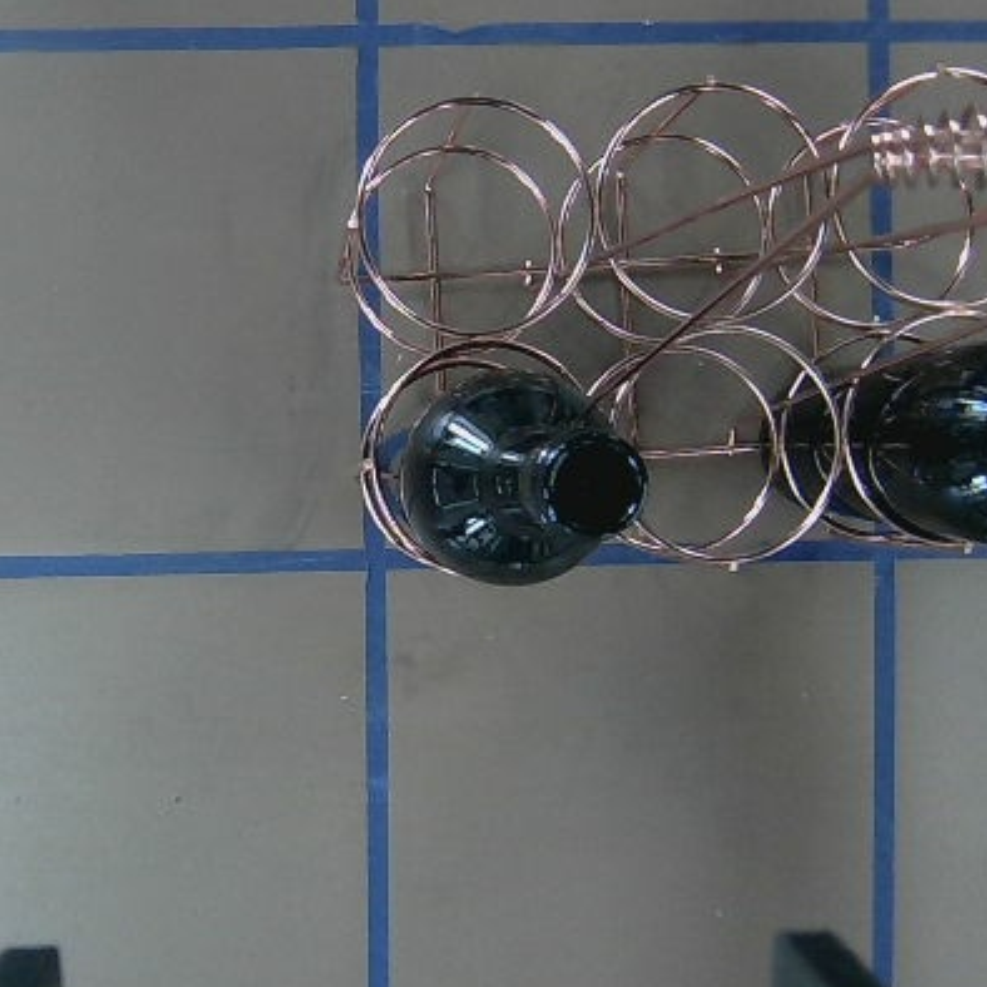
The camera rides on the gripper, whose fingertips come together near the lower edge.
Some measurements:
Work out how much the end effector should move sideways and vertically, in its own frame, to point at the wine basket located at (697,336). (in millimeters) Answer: It's 159 millimeters right and 115 millimeters up.
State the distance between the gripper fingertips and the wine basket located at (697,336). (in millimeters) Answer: Around 433 millimeters, I'd say.
